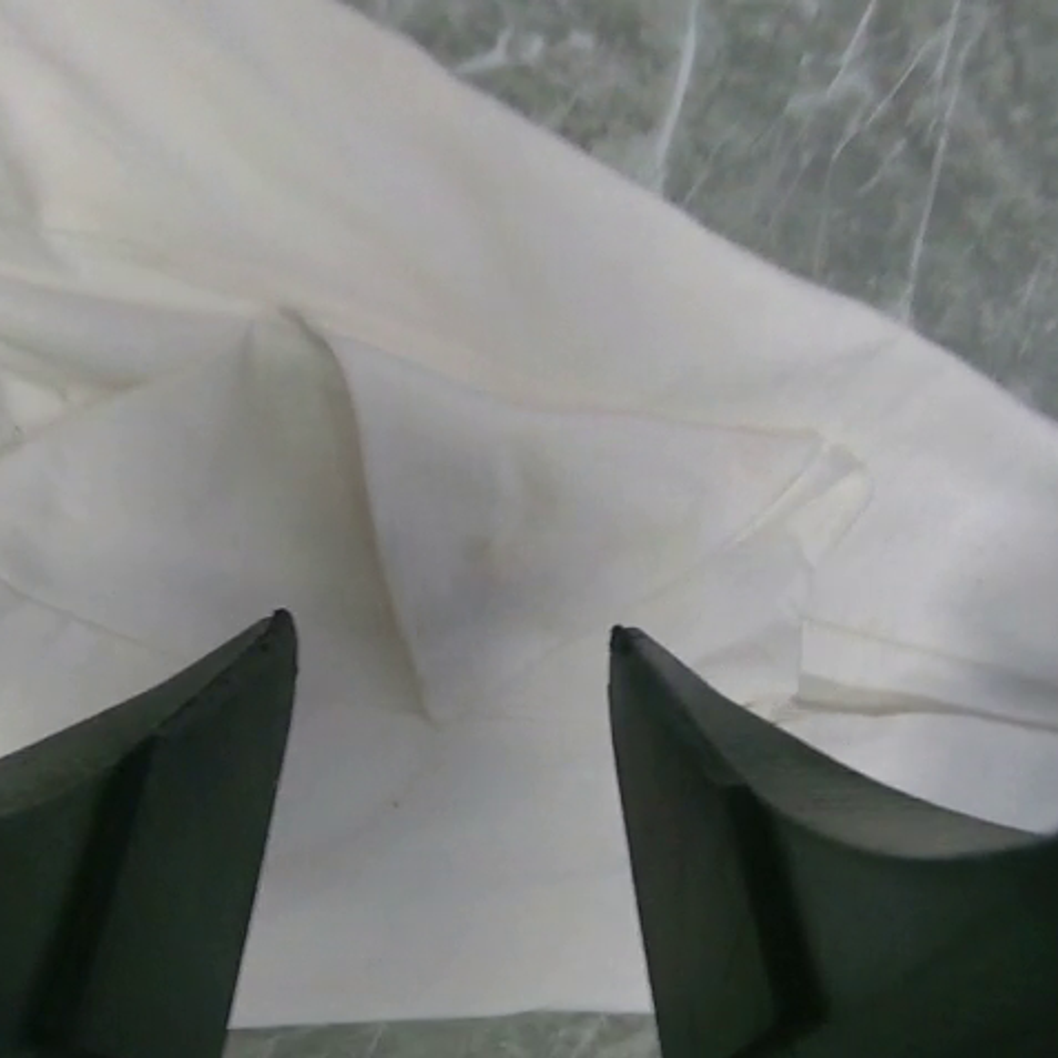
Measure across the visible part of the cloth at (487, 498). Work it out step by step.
True size ≈ 26.4 cm
Endpoints: (487, 100), (487, 1012)
Size in pixels = 1012 - 100 = 912 px
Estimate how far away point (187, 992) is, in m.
0.098
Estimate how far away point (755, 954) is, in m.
0.068
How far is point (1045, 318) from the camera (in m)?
0.327
